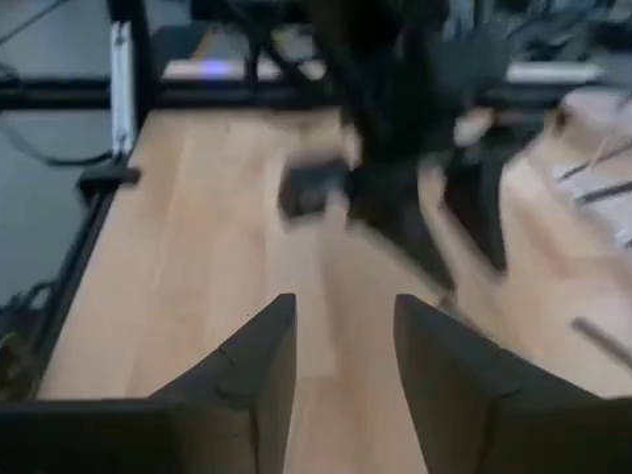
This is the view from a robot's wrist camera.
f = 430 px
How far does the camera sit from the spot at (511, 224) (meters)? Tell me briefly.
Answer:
The range from the camera to the spot at (511, 224) is 0.427 m.
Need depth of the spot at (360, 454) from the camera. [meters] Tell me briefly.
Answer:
The spot at (360, 454) sits 0.251 m from the camera.
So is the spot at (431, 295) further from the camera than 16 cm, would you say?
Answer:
Yes
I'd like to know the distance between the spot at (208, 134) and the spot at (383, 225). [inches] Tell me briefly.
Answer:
Taking depth into account, the spot at (208, 134) and the spot at (383, 225) are 13.1 in apart.
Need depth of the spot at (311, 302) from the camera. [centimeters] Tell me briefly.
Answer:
The z-distance from the camera to the spot at (311, 302) is 33.7 cm.
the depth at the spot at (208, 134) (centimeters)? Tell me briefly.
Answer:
In this image, the depth of the spot at (208, 134) is roughly 52.7 cm.
